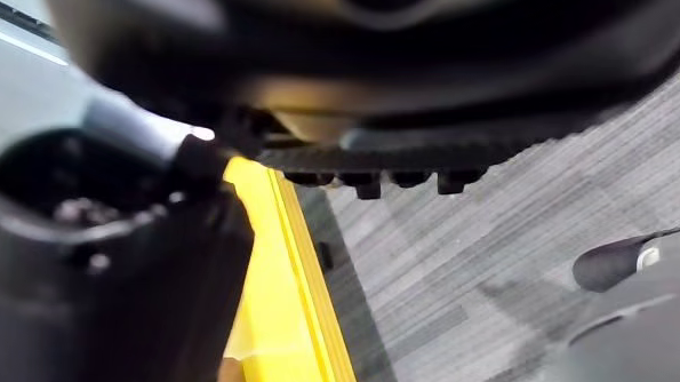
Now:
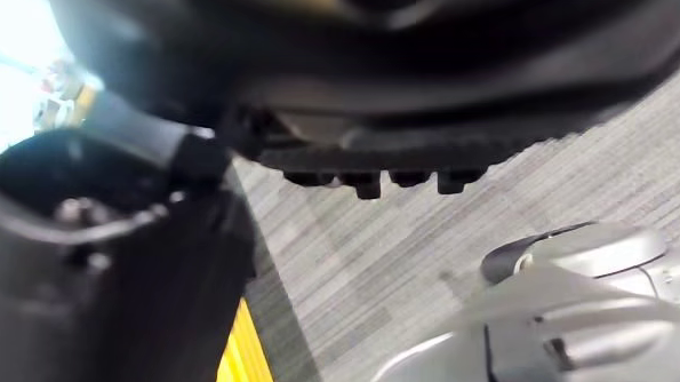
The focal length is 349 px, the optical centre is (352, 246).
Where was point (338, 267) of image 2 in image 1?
[413, 261]
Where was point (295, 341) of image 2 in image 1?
[368, 332]
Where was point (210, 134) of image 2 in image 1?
on the gripper
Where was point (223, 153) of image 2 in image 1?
on the gripper
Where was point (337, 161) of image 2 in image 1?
on the gripper
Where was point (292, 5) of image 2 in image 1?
on the gripper
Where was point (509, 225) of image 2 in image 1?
[607, 224]
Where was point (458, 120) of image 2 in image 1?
on the gripper
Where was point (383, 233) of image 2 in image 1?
[462, 230]
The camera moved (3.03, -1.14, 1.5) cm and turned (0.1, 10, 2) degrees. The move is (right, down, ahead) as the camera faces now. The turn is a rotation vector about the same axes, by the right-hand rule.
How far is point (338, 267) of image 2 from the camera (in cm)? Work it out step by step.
Match in image 1: (413, 261)
Lens distortion: small
Without the rotation = (413, 261) rotated by (-0.1, -10, -2) degrees = (352, 260)
Shift in x = 352 - 338 = 14 px
Pixels from centre = 352 - 352 = 0 px
Depth = (focal length * move right - pixels from centre * move ahead) / shift = (349 * 3.03 - 0 * 1.5) / 14 = (1057.47 - 0) / 14 = 1057.47 / 14 = 75.5 cm
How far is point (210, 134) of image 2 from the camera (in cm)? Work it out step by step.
Match in image 1: it moves with the camera, so can't triangulate
Depth by eye ≈ 5.3 cm
